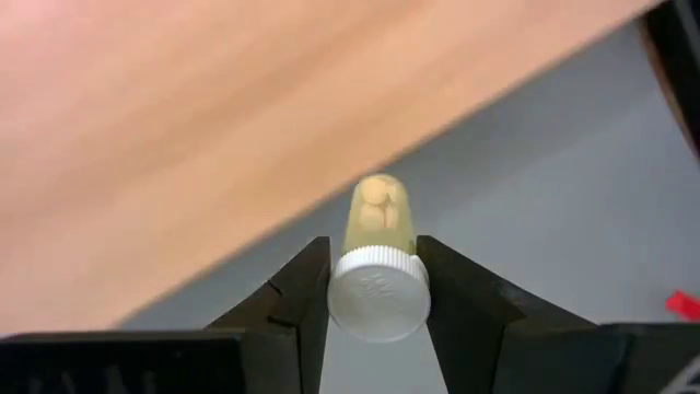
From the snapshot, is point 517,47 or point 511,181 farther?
point 511,181

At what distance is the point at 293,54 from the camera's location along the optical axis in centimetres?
16.3

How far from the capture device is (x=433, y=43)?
0.531ft

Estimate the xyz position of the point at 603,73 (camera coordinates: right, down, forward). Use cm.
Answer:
(14.9, -7.0, 20.5)

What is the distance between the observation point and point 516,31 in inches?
6.31

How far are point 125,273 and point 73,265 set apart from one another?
0.091ft

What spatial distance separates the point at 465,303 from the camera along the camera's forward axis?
2.80 inches

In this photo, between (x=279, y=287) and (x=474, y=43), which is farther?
(x=474, y=43)

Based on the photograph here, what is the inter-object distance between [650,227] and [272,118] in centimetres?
24.2

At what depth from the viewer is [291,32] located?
161 millimetres

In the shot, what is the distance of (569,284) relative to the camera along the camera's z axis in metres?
0.23

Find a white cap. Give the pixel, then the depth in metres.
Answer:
[374, 263], 0.080 metres

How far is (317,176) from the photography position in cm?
17.6

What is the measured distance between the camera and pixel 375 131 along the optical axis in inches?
6.72

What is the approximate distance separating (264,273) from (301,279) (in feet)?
0.55

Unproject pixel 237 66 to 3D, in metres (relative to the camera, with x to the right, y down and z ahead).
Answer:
(-0.051, -0.060, 0.165)

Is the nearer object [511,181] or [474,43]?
[474,43]
